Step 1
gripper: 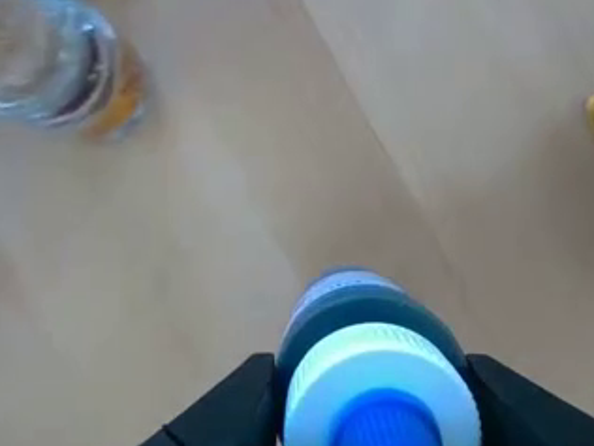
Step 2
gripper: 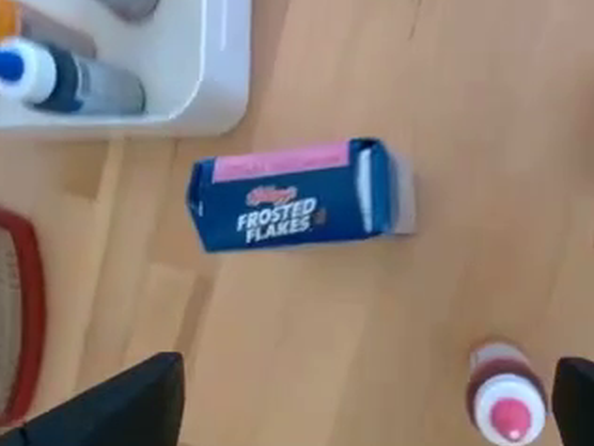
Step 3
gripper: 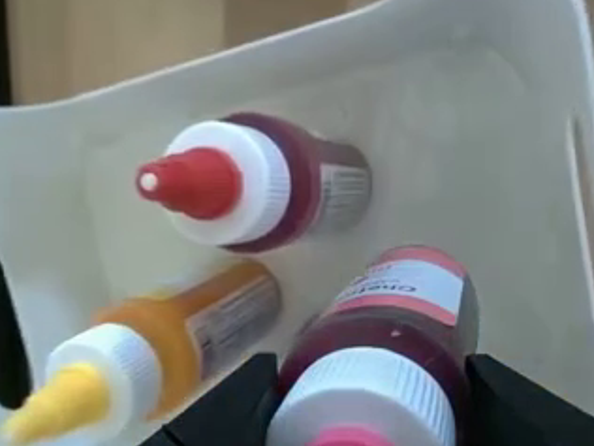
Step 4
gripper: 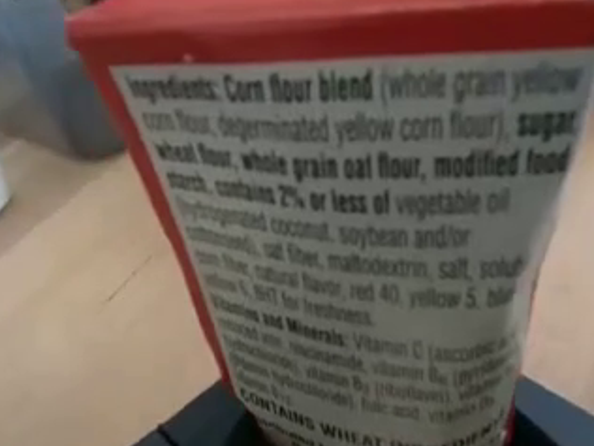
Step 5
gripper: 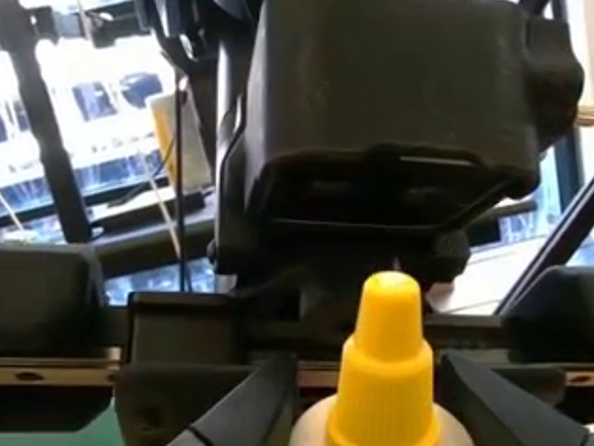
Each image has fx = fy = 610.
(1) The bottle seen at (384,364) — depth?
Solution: about 3.0 inches
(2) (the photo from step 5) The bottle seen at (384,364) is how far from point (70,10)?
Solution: about 41.2 inches
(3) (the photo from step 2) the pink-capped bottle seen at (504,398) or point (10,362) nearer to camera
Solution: the pink-capped bottle seen at (504,398)
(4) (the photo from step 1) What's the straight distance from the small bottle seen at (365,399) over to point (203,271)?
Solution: about 5.9 inches
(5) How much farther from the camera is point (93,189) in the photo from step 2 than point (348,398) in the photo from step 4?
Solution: 13.2 inches
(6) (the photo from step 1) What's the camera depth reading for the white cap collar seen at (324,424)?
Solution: about 3.0 inches
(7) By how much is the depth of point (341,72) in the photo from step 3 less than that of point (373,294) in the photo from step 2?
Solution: 5.2 inches
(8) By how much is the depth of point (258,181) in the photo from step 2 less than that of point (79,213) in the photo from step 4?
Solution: 1.9 inches
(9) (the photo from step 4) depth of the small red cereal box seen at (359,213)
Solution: about 2.0 inches
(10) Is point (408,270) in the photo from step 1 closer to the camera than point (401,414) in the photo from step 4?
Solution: no
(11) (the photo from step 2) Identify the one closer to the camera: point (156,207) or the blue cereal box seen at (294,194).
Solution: the blue cereal box seen at (294,194)
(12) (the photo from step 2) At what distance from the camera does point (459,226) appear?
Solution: about 13.3 inches
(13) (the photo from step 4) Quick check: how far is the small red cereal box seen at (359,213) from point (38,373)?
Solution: about 7.4 inches
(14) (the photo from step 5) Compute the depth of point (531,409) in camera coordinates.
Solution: about 3.1 inches
